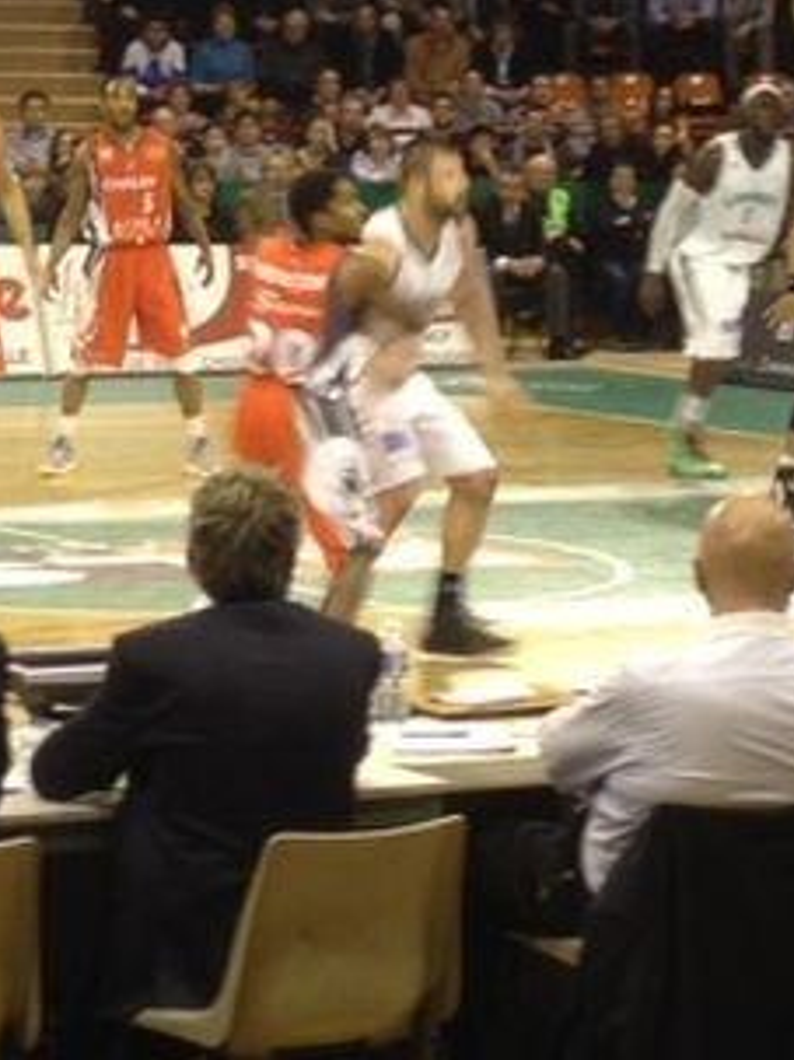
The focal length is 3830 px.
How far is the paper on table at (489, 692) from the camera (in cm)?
857.0
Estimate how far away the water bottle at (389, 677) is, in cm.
857.0
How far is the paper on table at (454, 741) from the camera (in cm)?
798.8
